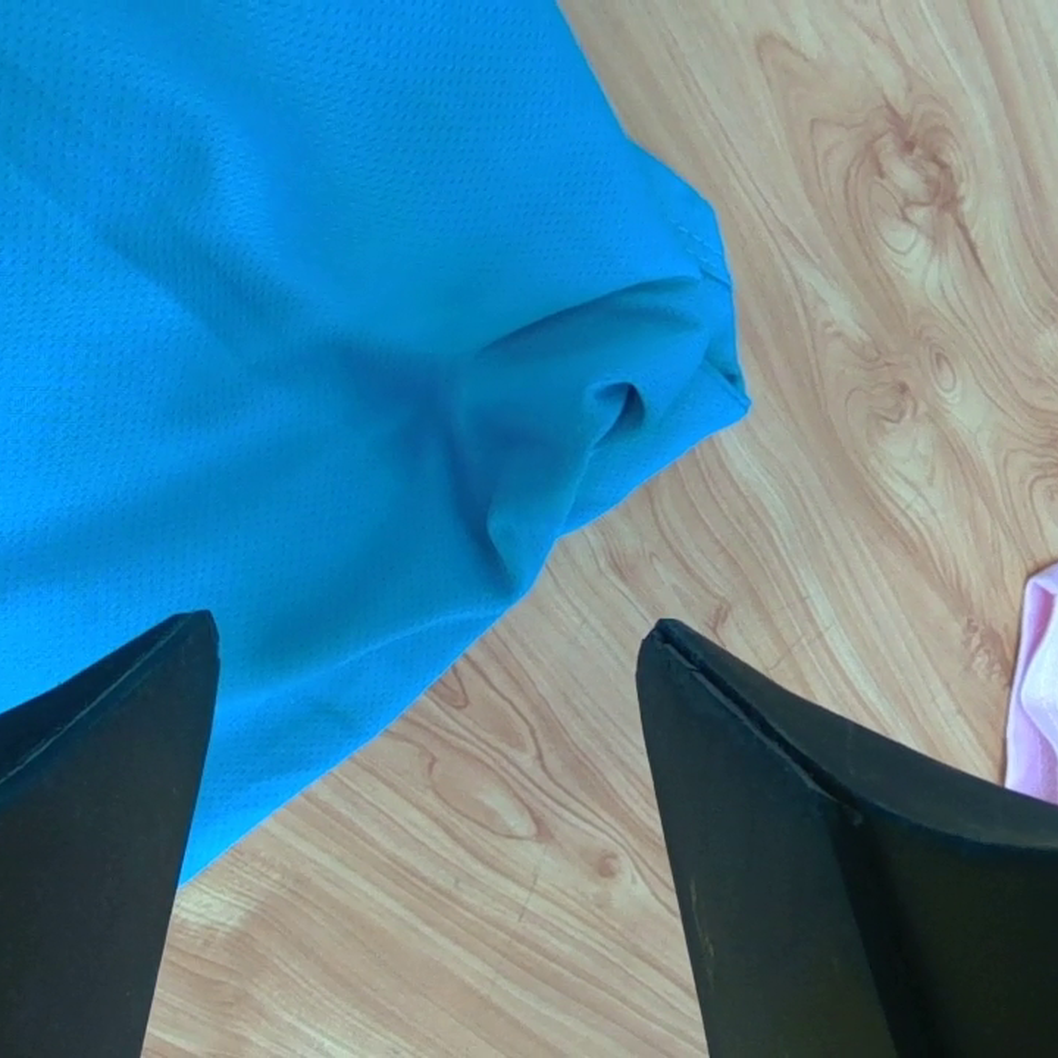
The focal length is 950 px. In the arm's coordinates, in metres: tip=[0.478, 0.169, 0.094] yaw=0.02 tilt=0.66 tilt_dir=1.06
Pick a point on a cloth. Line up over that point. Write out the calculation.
Cloth: pixel (299, 291)
Where the gripper would land: (307, 506)
Error right in the picture ≈ 0.000 m
Error up in the picture ≈ 0.047 m
Picture right, in the arm's axes = (cos(yaw), sin(yaw)) = (cos(0.02), sin(0.02)) = (1.000, 0.020)
Picture up, in the arm's axes = (-sin(yaw), cos(yaw)) = (-0.020, 1.000)
Move = error right × picture right + error up × picture up = 0.000 × (1.000, 0.020) + 0.047 × (-0.020, 1.000) = (-0.001, 0.047) m
New position = tip + move = (0.478, 0.169) + (-0.001, 0.047) = (0.477, 0.216) m
Length of the move = √((-0.001)² + 0.047²) = 0.047 m
Already lined up (within 0.02 m)? 0.047 ≥ 0.02, so no
